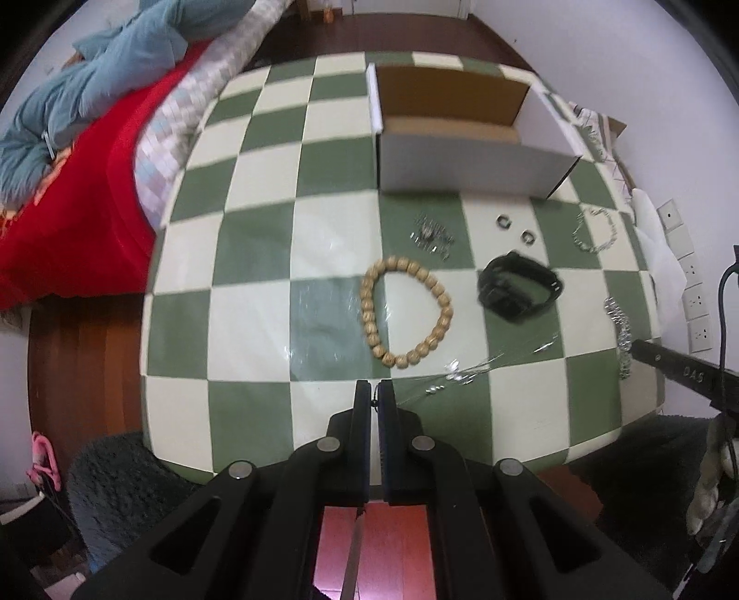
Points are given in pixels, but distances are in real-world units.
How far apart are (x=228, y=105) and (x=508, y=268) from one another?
16.78 inches

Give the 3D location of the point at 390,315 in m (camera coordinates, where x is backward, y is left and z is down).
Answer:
(-0.217, -0.014, 0.001)

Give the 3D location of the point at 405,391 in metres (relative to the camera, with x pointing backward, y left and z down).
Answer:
(-0.204, -0.025, 0.057)

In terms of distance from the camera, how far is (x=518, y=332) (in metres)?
0.212

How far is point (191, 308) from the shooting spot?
222mm

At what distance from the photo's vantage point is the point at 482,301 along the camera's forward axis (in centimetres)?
21.5

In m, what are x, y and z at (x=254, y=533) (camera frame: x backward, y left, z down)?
(-0.047, 0.027, 0.052)

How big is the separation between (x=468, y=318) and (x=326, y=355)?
11.4 centimetres

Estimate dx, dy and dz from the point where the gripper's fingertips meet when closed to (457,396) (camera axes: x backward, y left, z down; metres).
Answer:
(-0.072, -0.066, 0.028)

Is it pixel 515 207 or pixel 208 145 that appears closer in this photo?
pixel 515 207

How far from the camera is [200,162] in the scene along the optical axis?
265 millimetres

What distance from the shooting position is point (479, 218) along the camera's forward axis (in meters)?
0.236

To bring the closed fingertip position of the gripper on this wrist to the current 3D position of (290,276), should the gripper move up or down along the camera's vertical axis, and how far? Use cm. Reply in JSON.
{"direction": "up", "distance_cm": 6.5}

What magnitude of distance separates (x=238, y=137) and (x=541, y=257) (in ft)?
1.193

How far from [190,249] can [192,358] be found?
10.9cm

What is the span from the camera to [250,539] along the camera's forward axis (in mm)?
44

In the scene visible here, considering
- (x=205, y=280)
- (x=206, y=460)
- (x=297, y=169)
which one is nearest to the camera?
(x=206, y=460)

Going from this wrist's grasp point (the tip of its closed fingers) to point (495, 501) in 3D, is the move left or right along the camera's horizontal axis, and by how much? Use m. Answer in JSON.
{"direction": "right", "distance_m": 0.031}

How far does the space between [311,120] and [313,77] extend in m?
0.119

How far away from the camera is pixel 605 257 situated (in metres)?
0.226

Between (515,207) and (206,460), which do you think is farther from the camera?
(515,207)

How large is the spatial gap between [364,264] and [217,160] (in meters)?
0.230

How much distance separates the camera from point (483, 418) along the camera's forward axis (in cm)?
19.7

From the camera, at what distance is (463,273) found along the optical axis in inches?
8.82

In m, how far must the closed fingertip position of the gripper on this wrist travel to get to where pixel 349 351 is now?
0.083

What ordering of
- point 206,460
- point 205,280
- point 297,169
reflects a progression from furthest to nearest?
1. point 297,169
2. point 205,280
3. point 206,460

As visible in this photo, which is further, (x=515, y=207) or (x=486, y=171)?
(x=515, y=207)
